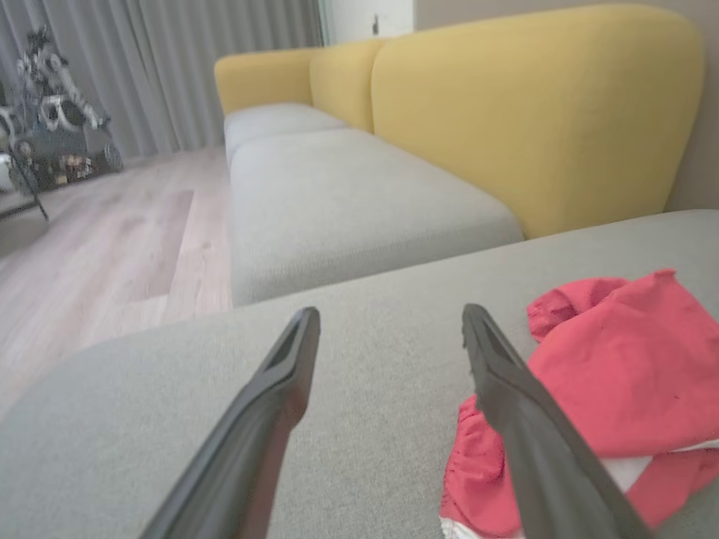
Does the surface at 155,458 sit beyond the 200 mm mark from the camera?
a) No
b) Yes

b

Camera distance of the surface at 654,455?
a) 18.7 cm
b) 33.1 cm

a

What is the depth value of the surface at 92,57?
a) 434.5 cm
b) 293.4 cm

b

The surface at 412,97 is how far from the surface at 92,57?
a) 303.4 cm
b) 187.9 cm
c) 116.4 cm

a

